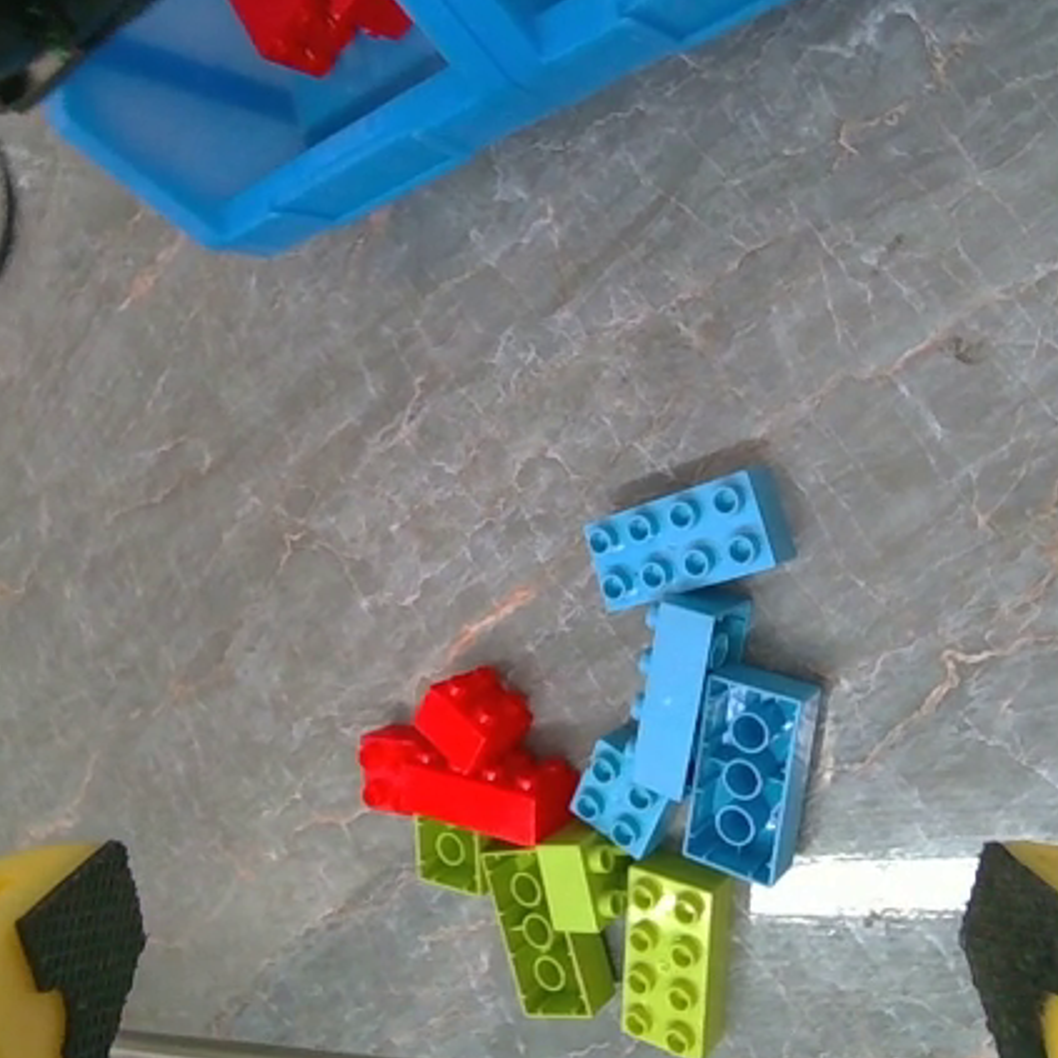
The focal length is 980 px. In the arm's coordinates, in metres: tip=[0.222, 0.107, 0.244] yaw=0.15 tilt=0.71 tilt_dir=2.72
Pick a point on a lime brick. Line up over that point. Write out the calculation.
Lime brick: pixel (581, 864)
Spot straight below the gripper: (1015, 577)
Offset right in the image ≈ -0.127 m
Offset up in the image ≈ -0.106 m
Image right, in the arm's axes = (cos(yaw), sin(yaw)) = (cos(0.15), sin(0.15)) = (0.989, 0.149)
Image up, in the arm's axes = (-sin(yaw), cos(yaw)) = (-0.149, 0.989)
Move = offset right × image right + offset up × image up = -0.127 × (0.989, 0.149) + (-0.106) × (-0.149, 0.989) = (-0.110, -0.124) m
New position = tip + move = (0.222, 0.107) + (-0.110, -0.124) = (0.112, -0.017) m
Distance to move = √((-0.110)² + (-0.124)²) = 0.166 m
Lined up before moving (within 0.02 m)? 0.166 ≥ 0.02, so no
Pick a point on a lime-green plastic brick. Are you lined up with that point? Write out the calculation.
Lime-green plastic brick: pixel (676, 924)
Spot straight below the gripper: (1015, 577)
Offset right in the image ≈ -0.096 m
Offset up in the image ≈ -0.123 m
Image right, in the arm's axes = (cos(yaw), sin(yaw)) = (cos(0.15), sin(0.15)) = (0.989, 0.149)
Image up, in the arm's axes = (-sin(yaw), cos(yaw)) = (-0.149, 0.989)
Move = offset right × image right + offset up × image up = -0.096 × (0.989, 0.149) + (-0.123) × (-0.149, 0.989) = (-0.077, -0.136) m
New position = tip + move = (0.222, 0.107) + (-0.077, -0.136) = (0.145, -0.029) m
Distance to move = √((-0.077)² + (-0.136)²) = 0.156 m
Lined up (within 0.02 m)? 0.156 ≥ 0.02, so no
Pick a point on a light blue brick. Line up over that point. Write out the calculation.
Light blue brick: pixel (761, 719)
Spot straight below the gripper: (1015, 577)
Offset right in the image ≈ -0.067 m
Offset up in the image ≈ -0.047 m
Image right, in the arm's axes = (cos(yaw), sin(yaw)) = (cos(0.15), sin(0.15)) = (0.989, 0.149)
Image up, in the arm's axes = (-sin(yaw), cos(yaw)) = (-0.149, 0.989)
Move = offset right × image right + offset up × image up = -0.067 × (0.989, 0.149) + (-0.047) × (-0.149, 0.989) = (-0.059, -0.056) m
New position = tip + move = (0.222, 0.107) + (-0.059, -0.056) = (0.163, 0.051) m
Distance to move = √((-0.059)² + (-0.056)²) = 0.081 m
Lined up before moving (within 0.02 m)? 0.081 ≥ 0.02, so no
